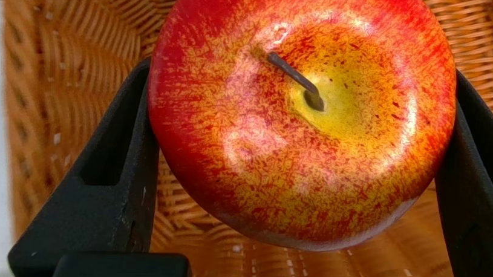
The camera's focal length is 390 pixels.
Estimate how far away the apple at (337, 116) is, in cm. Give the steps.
Physical span ~ 6.9 cm
Edge pixels: (172, 9), (432, 178)
Apparent span = sqrt((432 - 172)**2 + (178 - 9)**2) = 310 px
Depth = focal length * physical span / apparent span = 390 * 6.9 / 310 = 8.7 cm
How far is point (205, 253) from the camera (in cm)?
19.6
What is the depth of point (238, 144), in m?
0.080
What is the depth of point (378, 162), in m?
0.079
